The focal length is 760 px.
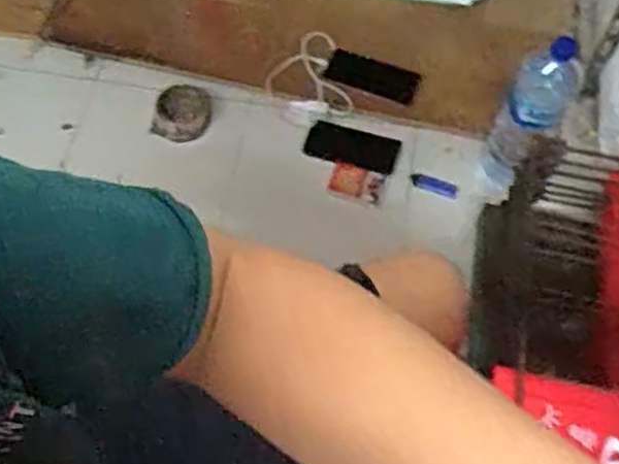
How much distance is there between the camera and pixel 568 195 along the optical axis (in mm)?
1091

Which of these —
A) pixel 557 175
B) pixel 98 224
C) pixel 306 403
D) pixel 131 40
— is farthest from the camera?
pixel 131 40

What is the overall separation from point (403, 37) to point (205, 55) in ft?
1.33

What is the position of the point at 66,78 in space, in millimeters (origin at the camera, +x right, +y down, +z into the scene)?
(-504, -318, 1529)

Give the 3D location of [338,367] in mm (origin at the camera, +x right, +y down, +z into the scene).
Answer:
(12, 60, 343)

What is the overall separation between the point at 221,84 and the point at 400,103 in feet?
1.14

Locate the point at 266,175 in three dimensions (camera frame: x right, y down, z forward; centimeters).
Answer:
(-7.9, -10.3, 139.4)

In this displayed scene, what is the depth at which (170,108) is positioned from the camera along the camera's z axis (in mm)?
1453

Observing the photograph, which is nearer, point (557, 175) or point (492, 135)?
point (557, 175)

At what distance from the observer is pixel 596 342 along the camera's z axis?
0.97 metres

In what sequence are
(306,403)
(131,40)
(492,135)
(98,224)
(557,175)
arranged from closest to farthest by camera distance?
(98,224)
(306,403)
(557,175)
(492,135)
(131,40)

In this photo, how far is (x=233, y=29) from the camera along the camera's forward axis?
1548 mm

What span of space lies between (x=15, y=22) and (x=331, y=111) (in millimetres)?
762

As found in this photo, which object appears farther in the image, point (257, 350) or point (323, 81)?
point (323, 81)

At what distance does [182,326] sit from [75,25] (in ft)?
4.75

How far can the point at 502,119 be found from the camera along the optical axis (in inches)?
53.25

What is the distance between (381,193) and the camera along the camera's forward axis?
1.41m

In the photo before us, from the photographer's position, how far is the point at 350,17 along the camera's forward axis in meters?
1.52

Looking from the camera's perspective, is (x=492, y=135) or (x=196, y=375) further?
(x=492, y=135)

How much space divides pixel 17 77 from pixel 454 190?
93.9 cm

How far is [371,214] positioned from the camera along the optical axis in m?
1.32

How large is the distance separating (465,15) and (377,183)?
0.39 metres

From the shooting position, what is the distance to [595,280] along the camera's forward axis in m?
1.01
